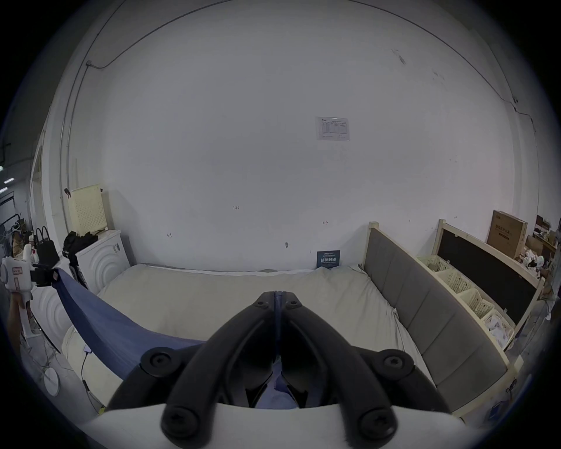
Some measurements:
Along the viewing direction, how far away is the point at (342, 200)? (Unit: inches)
It's 42 inches away.
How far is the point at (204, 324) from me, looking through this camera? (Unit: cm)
Somewhere near 67 centimetres.
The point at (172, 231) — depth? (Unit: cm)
I'd estimate 118 centimetres.
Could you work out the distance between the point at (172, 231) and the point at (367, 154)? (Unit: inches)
Just about 63 inches.
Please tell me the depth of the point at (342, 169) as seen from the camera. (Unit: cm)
Somewhere near 102 centimetres.
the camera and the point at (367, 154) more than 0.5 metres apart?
Yep
